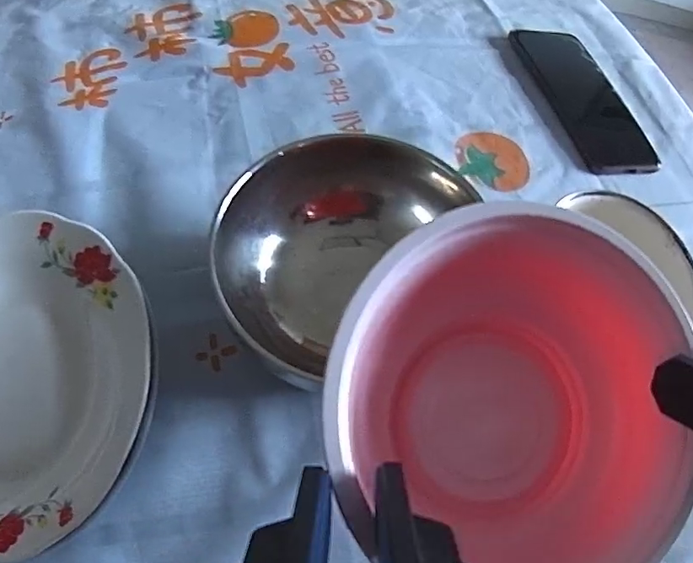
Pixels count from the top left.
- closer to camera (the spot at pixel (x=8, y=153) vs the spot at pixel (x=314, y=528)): The spot at pixel (x=314, y=528)
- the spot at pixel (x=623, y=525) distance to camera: 13.1 centimetres
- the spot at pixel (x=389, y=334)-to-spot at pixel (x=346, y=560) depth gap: 6.1 centimetres
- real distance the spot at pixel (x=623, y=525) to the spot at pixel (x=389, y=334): 9.7 centimetres
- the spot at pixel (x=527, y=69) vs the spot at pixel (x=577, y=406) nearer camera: The spot at pixel (x=577, y=406)
